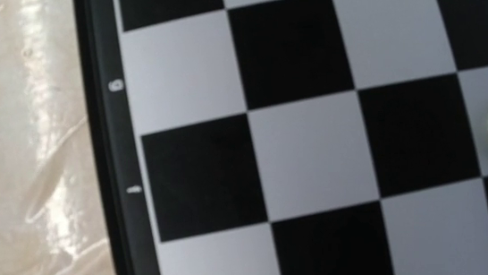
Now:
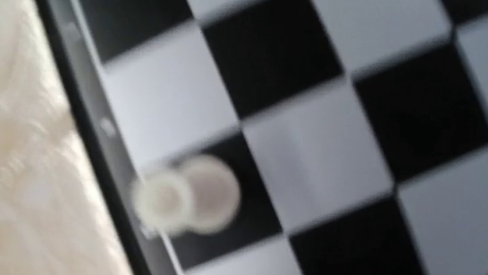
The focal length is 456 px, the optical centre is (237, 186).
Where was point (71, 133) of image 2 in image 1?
[103, 273]
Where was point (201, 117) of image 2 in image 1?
out of view
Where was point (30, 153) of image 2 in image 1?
out of view
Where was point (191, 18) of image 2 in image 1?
[265, 214]
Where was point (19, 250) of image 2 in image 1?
out of view
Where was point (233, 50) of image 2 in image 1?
[300, 259]
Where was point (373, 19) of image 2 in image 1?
[437, 257]
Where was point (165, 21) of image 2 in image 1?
[237, 210]
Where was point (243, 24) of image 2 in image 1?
[316, 235]
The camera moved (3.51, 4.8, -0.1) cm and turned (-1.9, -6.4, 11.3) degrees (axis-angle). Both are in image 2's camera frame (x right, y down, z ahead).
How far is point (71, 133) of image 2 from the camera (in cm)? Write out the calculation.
Same point in image 1: (103, 273)
Lens distortion: too large to triangulate
Estimated depth: about 15.0 cm
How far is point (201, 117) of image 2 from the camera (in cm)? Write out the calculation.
Same point in image 1: out of view, so can't triangulate
Estimated depth: about 12.5 cm
